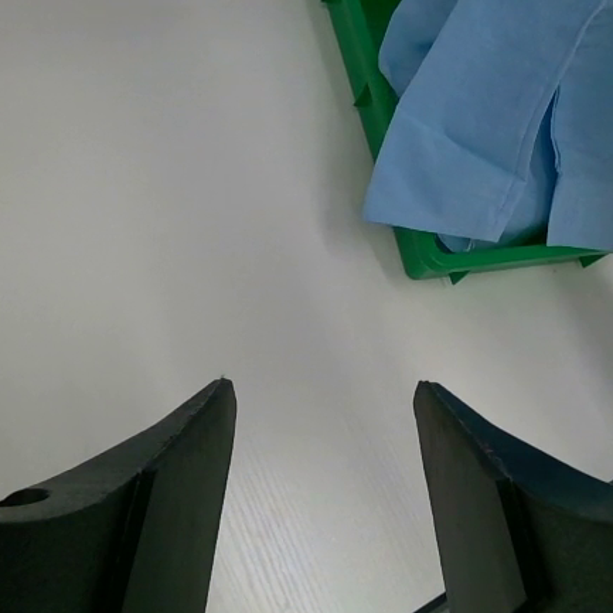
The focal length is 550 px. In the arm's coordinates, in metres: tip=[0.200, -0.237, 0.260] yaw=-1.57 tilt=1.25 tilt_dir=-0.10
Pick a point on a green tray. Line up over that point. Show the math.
Green tray: at (356, 7)
Spot straight below the gripper: (216, 483)
Error right in the picture ≈ 0.075 m
Error up in the picture ≈ 0.394 m
Picture right, in the arm's axes = (cos(yaw), sin(yaw)) = (cos(-1.57), sin(-1.57)) = (0.001, -1.000)
Picture up, in the arm's axes = (-sin(yaw), cos(yaw)) = (1.000, 0.001)
Move = error right · picture right + error up · picture up = 0.075 · (0.001, -1.000) + 0.394 · (1.000, 0.001) = (0.394, -0.075) m
Target = tip + move = (0.200, -0.237) + (0.394, -0.075) = (0.594, -0.312) m
Length of the move = √(0.394² + (-0.075)²) = 0.401 m
Lined up before moving (within 0.02 m)? 0.401 ≥ 0.02, so no
